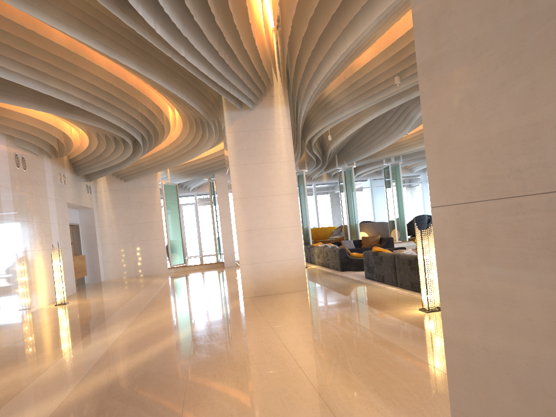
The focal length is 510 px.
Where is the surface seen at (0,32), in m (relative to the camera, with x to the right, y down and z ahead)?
(-3.25, -2.07, 6.17)

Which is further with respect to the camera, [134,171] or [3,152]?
[134,171]

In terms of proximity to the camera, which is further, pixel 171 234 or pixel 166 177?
pixel 166 177

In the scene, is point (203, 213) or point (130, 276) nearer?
point (130, 276)

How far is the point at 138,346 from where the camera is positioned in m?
6.03

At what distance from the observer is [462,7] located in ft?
3.41

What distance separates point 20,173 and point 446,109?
38.3ft

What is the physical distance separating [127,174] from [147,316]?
10.6 metres

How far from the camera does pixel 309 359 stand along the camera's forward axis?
461 cm

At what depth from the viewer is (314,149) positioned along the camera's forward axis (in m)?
16.0

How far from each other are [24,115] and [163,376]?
7.80 m

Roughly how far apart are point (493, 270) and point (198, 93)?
8460 millimetres

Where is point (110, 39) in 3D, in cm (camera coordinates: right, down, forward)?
(-199, -201, 620)

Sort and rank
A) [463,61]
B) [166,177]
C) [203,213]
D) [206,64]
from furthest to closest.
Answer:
[203,213] → [166,177] → [206,64] → [463,61]

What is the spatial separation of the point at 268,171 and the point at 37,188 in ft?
20.0

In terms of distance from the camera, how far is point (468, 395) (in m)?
1.14

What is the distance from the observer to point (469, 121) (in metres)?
1.04

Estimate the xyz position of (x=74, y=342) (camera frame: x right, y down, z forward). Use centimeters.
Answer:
(-273, 179, 679)

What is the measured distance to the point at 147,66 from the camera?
705 cm

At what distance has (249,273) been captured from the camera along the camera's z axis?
9501 mm

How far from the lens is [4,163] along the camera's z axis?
10325 millimetres

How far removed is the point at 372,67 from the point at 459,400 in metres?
8.30

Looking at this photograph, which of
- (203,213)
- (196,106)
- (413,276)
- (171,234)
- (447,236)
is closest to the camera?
(447,236)
